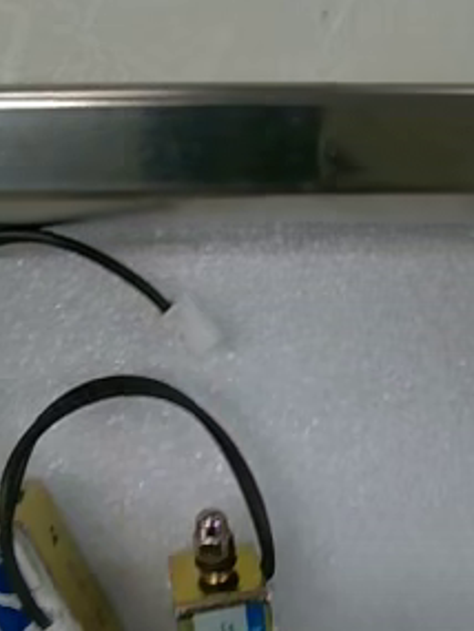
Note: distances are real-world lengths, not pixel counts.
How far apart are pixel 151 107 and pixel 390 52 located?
4.4 centimetres

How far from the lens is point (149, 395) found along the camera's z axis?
130 mm

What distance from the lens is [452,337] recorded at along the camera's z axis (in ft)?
0.43

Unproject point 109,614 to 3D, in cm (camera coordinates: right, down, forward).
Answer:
(-2.0, 4.7, 13.4)

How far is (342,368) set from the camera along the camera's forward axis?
130 mm

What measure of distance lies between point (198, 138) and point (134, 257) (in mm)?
32

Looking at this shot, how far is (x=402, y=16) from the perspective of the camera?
0.408 feet

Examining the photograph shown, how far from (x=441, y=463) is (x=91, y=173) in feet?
0.23

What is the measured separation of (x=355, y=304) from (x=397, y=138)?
0.04 m

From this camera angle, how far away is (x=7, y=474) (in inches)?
4.74

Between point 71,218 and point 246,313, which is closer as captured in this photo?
point 71,218

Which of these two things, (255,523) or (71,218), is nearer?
(71,218)

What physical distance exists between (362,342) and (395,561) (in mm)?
36

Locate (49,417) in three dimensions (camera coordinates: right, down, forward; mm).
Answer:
(-28, 15, 130)

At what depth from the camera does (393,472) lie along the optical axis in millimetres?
134

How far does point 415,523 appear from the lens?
0.14m

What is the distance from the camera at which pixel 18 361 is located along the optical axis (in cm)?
12.9

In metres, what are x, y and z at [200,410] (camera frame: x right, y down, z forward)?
(-0.005, 0.014, 0.131)

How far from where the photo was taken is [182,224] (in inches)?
4.48

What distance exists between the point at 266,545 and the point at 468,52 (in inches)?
3.11
